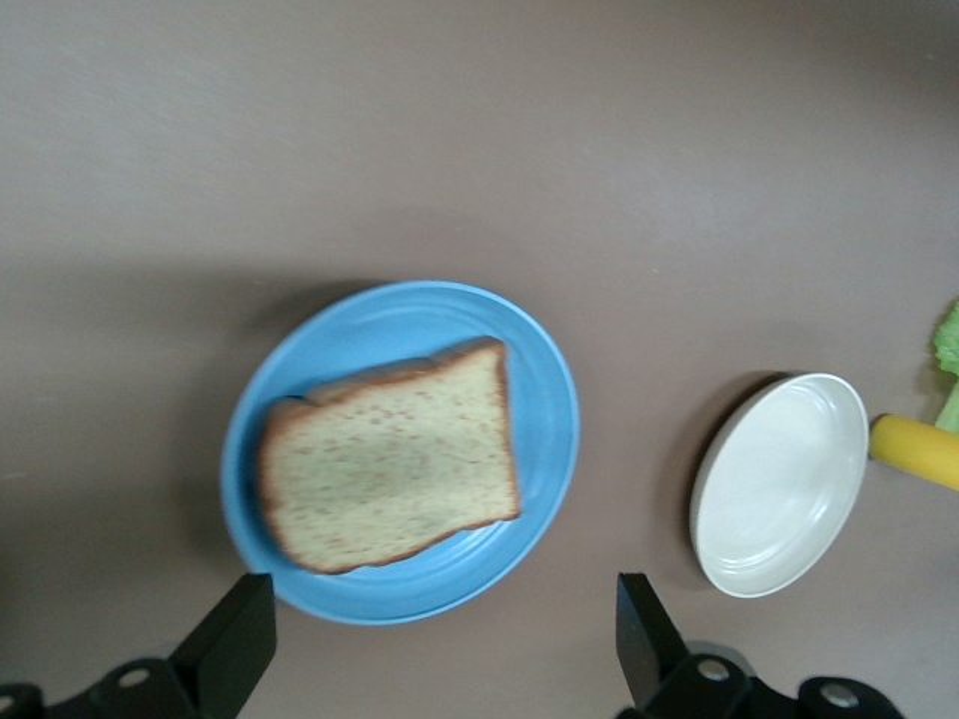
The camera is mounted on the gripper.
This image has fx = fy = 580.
The bread slice at x=391, y=460 lies roughly 153 millimeters from the fingertips.
The range from the camera to the blue plate at x=400, y=321 is 310 millimeters.
To grasp the blue plate at x=400, y=321, the jaws have to slide left.
In the camera picture, the jaws need to travel toward the blue plate at x=400, y=321 by going up.
